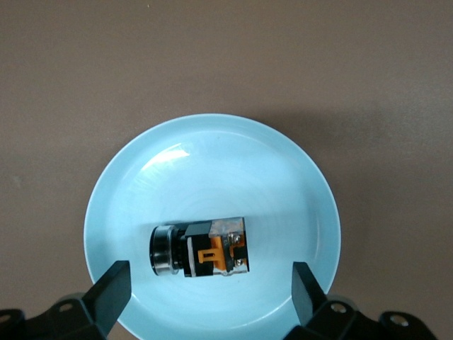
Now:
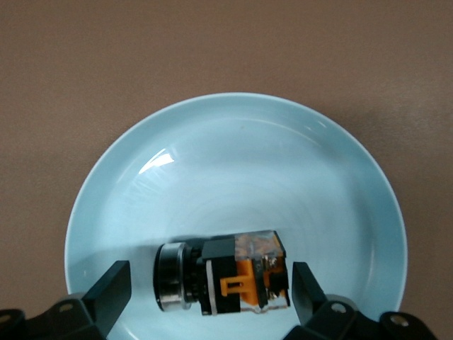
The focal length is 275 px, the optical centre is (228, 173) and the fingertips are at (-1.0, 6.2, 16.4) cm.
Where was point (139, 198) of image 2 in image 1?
[139, 192]
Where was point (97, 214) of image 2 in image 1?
[107, 205]
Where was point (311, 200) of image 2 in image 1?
[271, 194]
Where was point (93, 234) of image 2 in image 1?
[104, 220]
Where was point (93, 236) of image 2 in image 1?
[104, 221]
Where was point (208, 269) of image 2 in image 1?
[189, 243]
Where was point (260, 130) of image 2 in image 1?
[232, 140]
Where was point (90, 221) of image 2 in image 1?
[102, 210]
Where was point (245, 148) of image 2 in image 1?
[221, 154]
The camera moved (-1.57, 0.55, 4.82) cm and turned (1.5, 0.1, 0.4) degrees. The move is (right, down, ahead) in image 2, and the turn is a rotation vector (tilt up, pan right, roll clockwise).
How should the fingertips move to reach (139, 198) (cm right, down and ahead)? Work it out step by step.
In image 1: (139, 192)
Lens distortion: small
Without the rotation = (139, 192) rotated by (-1.5, -0.1, -0.4) degrees = (138, 200)
Parallax in y = 200 - 198 = 2 px, too small to triangulate
Depth ≈ 15.8 cm
Right of the camera = (x - centre x) × depth / focal length = (139 - 228) × 15.8 / 275 = -5.1 cm
Down from the camera = (y - centre y) × depth / focal length = (198 - 173) × 15.8 / 275 = 1.4 cm
Offset = (right, down, depth) - fingertips = (-5.1, 1.4, 15.8) - (-1.0, 6.2, 16.4) = (-4.1, -4.8, -0.6) cm
Between the fingers? no
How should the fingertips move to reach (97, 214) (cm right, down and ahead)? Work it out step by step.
In image 1: (107, 205)
Lens distortion: small
Without the rotation = (107, 205) rotated by (-1.5, -0.1, -0.4) degrees = (106, 213)
Parallax in x = 106 - 97 = 9 px, too small to triangulate
Depth ≈ 15.2 cm
Right of the camera = (x - centre x) × depth / focal length = (97 - 228) × 15.2 / 275 = -7.2 cm
Down from the camera = (y - centre y) × depth / focal length = (214 - 173) × 15.2 / 275 = 2.3 cm
Offset = (right, down, depth) - fingertips = (-7.2, 2.3, 15.2) - (-1.0, 6.2, 16.4) = (-6.2, -3.9, -1.2) cm
Between the fingers? no
